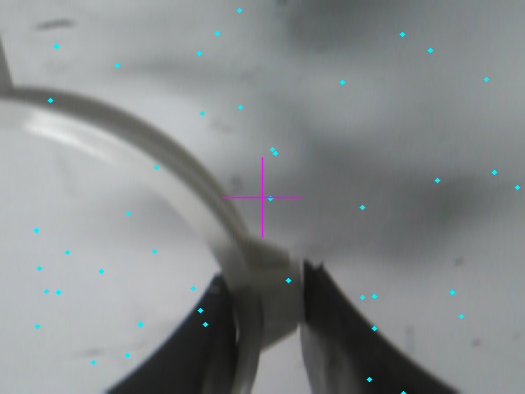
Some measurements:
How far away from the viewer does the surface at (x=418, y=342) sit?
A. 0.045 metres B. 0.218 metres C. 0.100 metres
B
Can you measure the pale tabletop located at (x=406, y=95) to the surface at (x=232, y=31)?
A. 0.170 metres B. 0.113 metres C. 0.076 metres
C
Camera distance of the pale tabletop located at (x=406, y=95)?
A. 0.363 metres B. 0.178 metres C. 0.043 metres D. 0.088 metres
B
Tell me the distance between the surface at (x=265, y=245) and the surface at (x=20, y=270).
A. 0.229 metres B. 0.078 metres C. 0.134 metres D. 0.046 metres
C
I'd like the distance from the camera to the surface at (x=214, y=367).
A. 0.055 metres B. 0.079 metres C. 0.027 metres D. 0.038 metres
B
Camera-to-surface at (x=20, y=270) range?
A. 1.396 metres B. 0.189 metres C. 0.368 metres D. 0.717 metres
B
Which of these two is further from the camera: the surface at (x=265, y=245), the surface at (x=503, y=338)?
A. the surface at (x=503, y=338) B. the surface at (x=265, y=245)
A
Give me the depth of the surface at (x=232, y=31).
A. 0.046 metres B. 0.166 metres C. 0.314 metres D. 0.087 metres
B
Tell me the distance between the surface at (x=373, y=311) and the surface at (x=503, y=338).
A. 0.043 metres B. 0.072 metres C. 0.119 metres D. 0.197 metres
B
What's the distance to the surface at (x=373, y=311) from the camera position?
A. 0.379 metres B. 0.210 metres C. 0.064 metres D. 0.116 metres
B
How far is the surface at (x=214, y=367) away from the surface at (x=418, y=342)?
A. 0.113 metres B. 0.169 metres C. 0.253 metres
B
